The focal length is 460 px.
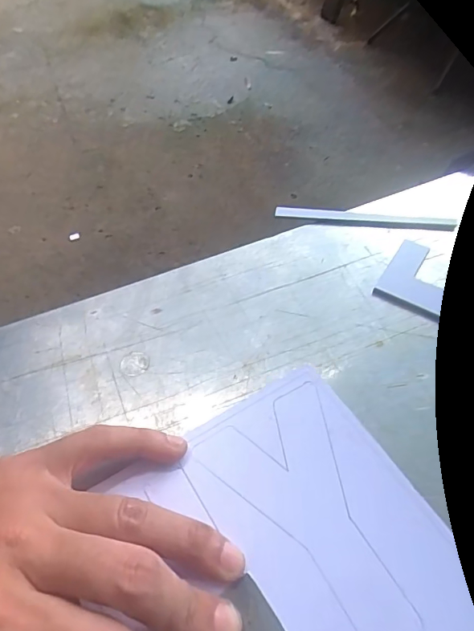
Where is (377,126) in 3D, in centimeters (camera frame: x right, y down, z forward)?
(50.1, -67.2, 164.2)

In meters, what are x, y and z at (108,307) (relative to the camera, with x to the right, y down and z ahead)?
(-0.077, -0.005, 0.277)

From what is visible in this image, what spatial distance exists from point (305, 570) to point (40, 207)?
1.58m

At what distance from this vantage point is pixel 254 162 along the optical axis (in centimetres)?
161.5

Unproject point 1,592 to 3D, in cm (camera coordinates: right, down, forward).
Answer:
(-7.5, 8.8, 14.7)

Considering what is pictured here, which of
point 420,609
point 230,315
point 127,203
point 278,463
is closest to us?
point 420,609

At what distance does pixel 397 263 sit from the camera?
0.29m

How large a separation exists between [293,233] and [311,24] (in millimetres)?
2204

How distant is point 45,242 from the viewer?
144.9cm

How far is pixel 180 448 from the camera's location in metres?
0.21

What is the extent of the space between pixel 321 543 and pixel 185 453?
2.83 inches

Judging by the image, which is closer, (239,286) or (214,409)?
(214,409)

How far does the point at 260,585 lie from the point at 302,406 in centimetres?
8.2

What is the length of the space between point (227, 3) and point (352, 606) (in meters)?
2.64

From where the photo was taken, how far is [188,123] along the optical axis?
173.7 centimetres

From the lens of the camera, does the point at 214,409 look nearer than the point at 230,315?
Yes

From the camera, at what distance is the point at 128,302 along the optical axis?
28.0cm

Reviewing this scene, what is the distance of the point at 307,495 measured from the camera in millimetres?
207

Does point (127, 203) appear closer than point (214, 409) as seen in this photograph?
No

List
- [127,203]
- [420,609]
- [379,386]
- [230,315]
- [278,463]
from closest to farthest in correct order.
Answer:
[420,609] < [278,463] < [379,386] < [230,315] < [127,203]

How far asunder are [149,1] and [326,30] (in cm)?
96.9

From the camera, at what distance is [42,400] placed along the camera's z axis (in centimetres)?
24.1

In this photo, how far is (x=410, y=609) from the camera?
0.595 feet
